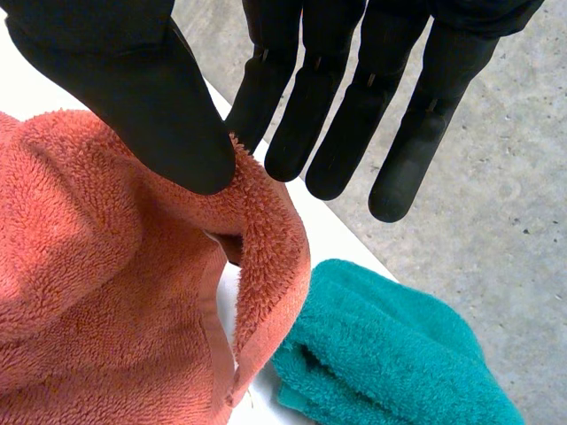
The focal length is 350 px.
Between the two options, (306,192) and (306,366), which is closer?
(306,366)

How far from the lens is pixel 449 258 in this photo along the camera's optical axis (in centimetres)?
59.4

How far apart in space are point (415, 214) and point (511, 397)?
15.22 inches

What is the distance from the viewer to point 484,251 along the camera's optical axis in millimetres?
574

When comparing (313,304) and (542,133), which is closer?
(313,304)

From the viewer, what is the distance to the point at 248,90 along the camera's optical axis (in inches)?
5.20

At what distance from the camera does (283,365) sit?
0.209 metres

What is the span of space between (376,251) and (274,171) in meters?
0.535

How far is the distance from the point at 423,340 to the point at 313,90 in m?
0.197

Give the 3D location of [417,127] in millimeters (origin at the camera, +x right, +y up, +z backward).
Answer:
(46, 28, -118)

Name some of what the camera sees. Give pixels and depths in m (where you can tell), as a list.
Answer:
- orange terry towel [97, 291]
- teal terry towel [398, 362]: 0.207 m

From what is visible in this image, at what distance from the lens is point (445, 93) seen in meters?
0.113

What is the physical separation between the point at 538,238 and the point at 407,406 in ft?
1.614

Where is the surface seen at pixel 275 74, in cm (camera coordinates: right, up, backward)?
(-0.2, 5.1, -13.2)

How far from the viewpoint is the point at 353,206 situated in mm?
621

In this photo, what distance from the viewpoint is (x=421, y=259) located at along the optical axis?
2.001 feet

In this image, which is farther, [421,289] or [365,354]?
[421,289]

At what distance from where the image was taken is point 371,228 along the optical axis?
62.2cm
